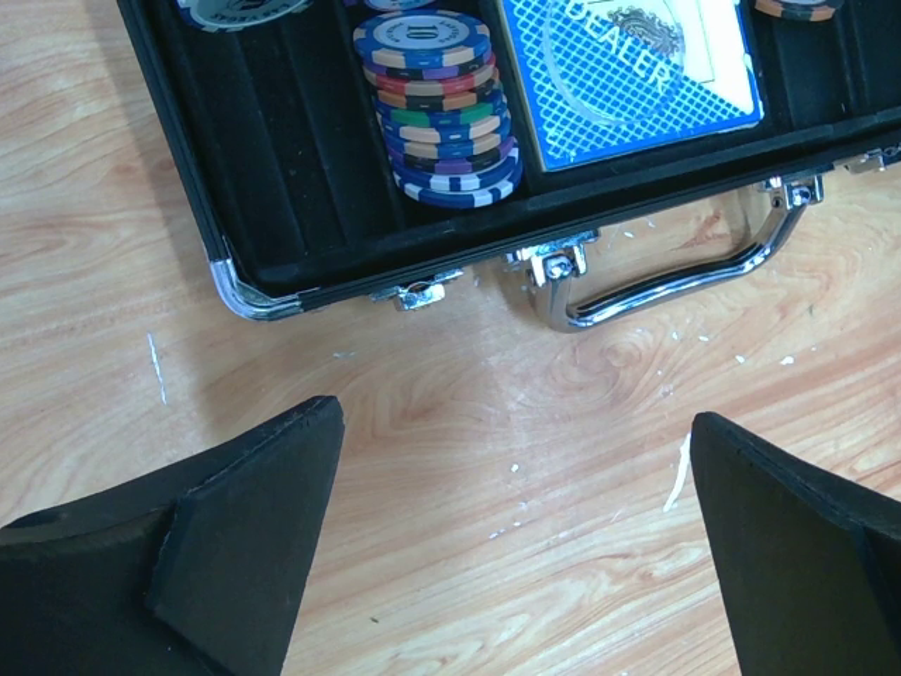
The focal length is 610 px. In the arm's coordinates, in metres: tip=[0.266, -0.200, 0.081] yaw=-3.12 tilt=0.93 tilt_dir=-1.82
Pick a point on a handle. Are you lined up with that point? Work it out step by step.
Handle: pixel (558, 259)
Spot straight below the gripper: (448, 396)
Offset right in the picture ≈ 0.027 m
Offset up in the picture ≈ 0.045 m
Picture right, in the arm's axes = (cos(yaw), sin(yaw)) = (cos(-3.12), sin(-3.12)) = (-1.000, -0.022)
Picture up, in the arm's axes = (-sin(yaw), cos(yaw)) = (0.022, -1.000)
Move = offset right × picture right + offset up × picture up = 0.027 × (-1.000, -0.022) + 0.045 × (0.022, -1.000) = (-0.026, -0.046) m
Target = tip + move = (0.266, -0.200) + (-0.026, -0.046) = (0.240, -0.246) m
Length of the move = √((-0.026)² + (-0.046)²) = 0.053 m
Lined up (within 0.02 m)? 0.053 ≥ 0.02, so no
